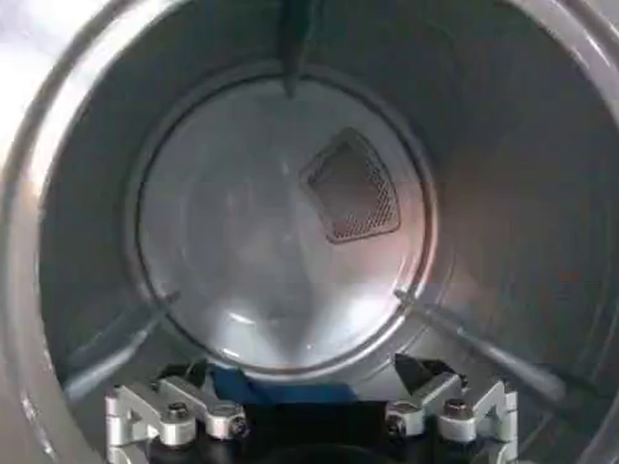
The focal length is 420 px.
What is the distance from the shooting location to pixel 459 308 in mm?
790

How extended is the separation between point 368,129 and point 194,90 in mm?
357

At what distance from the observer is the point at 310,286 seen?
91.6cm

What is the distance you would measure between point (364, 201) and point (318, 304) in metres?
0.246

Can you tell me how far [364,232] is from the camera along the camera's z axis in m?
0.910

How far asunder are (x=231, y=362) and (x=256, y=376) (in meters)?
0.062

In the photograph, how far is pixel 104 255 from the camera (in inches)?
27.89

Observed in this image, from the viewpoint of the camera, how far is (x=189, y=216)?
867mm

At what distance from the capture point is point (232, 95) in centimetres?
82.8

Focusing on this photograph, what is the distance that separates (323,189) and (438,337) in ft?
1.218

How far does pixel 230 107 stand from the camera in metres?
0.835

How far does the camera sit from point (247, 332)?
90.6 cm

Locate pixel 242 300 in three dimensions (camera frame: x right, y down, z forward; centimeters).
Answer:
(-14.8, 15.1, 90.5)

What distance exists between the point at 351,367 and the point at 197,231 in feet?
1.428

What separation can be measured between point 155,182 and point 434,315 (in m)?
0.616

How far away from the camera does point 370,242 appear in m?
0.912

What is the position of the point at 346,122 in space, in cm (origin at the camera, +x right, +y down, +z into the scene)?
(7.3, -22.4, 86.8)

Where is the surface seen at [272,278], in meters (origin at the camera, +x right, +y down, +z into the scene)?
(-0.082, 0.101, 0.908)
